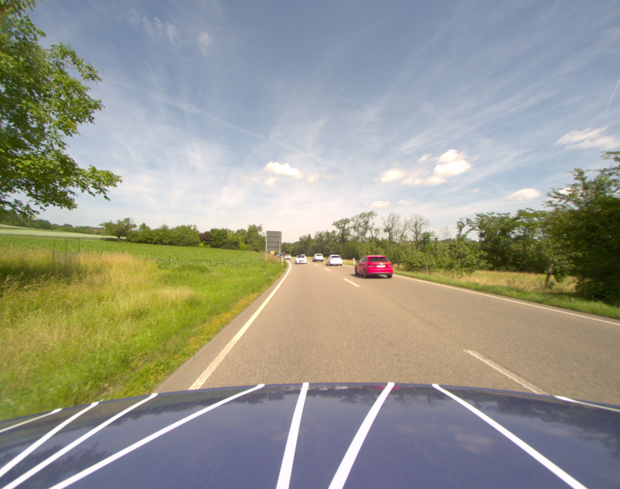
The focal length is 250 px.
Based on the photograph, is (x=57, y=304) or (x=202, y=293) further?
(x=202, y=293)

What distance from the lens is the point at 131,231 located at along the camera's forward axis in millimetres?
76780

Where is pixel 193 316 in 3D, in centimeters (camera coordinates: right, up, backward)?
(-299, -185, -632)

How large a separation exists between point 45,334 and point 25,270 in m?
9.77

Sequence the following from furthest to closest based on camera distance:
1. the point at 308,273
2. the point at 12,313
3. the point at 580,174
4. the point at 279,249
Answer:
the point at 279,249 → the point at 308,273 → the point at 580,174 → the point at 12,313

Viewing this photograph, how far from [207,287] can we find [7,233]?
8589cm

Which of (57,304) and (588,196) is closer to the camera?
(57,304)

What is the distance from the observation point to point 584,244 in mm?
8836

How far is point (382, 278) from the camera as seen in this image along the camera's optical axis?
13.2 meters

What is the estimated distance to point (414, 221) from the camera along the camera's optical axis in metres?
80.8

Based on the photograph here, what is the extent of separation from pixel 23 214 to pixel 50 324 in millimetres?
3379

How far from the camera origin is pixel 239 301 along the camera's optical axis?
9232 mm

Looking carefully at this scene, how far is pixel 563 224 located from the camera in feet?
33.6

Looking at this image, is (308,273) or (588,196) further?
(308,273)

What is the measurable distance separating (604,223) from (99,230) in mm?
96472

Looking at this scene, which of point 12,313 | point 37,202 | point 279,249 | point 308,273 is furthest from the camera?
point 279,249

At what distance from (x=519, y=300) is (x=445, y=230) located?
76781 mm

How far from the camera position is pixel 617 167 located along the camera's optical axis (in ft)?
24.4

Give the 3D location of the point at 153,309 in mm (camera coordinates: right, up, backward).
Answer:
(-4687, -1947, -7372)

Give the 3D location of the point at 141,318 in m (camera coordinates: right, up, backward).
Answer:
(-4.27, -1.89, -6.26)

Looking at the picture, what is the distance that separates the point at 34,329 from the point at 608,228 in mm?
15938

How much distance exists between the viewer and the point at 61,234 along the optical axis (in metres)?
70.6

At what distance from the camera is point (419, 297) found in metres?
9.27
